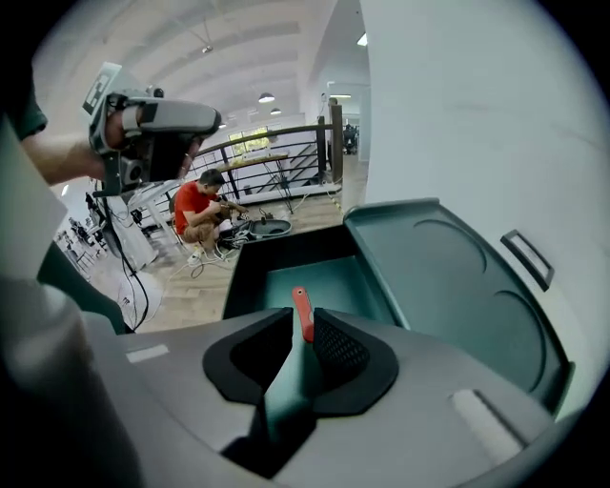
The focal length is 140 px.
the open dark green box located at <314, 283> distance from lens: 6.7 in
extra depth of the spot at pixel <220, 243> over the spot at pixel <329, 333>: 55.2 in
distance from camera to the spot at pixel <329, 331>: 3.4 in
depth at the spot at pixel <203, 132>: 3.9 in
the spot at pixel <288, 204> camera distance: 81.0 in
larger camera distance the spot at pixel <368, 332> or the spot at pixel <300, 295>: the spot at pixel <300, 295>
